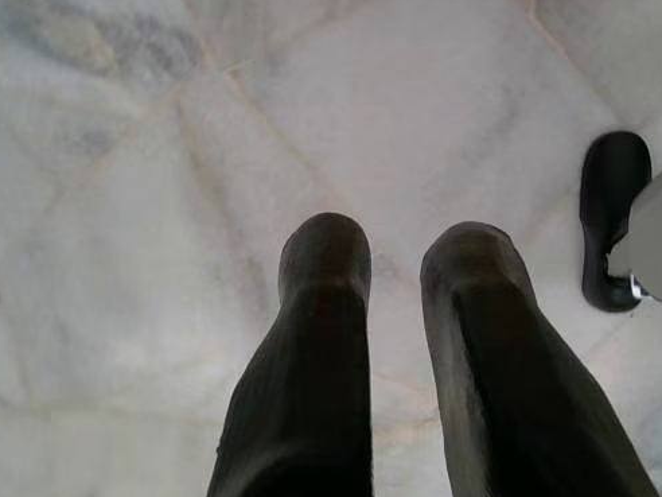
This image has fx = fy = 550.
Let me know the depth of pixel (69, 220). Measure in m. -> About 0.714 m.
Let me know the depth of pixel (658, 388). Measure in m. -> About 0.612 m.
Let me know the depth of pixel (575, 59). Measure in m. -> About 0.580 m.
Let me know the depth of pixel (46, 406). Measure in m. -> About 0.767 m.
